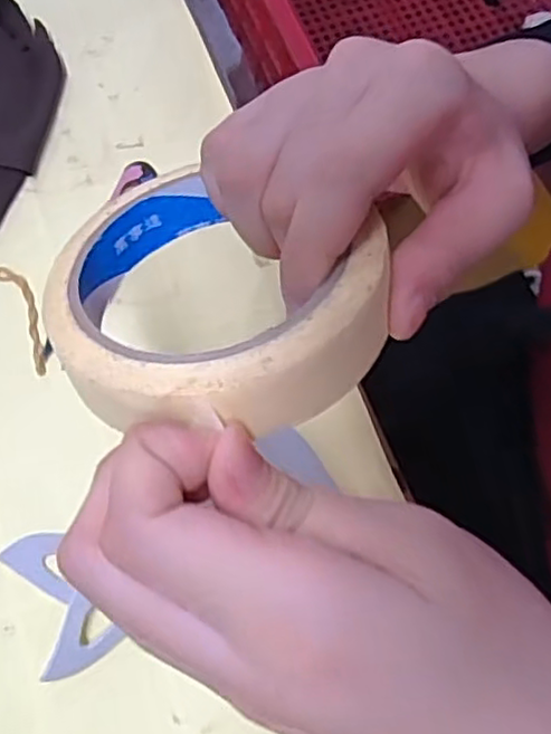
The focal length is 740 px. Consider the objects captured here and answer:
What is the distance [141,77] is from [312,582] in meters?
0.283

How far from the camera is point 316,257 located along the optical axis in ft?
0.617

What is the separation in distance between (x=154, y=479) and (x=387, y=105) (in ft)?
0.372

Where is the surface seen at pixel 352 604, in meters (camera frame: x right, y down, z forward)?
(0.014, 0.045, 0.161)

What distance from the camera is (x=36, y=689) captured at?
0.923 feet

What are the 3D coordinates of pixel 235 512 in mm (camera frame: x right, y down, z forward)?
(-10, 31, 173)

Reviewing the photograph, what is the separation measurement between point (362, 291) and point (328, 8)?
78.8 centimetres

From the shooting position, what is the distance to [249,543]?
163mm

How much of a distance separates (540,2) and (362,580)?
0.906 m

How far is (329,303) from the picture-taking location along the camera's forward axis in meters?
0.184

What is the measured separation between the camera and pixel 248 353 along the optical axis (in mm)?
179

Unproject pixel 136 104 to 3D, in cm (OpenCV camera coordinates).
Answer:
(-7.0, -13.4, 35.1)

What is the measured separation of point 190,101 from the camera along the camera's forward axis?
0.353m

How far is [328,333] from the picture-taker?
0.591 ft

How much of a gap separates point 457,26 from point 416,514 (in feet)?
2.722

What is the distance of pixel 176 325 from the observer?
1.060ft

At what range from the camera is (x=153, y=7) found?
1.211ft
